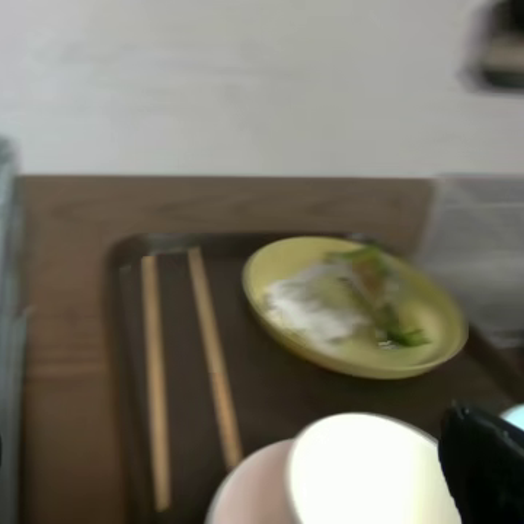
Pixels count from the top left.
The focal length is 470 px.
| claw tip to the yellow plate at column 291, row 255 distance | 15 in |
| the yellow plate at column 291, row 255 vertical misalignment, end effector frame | down by 5 in |
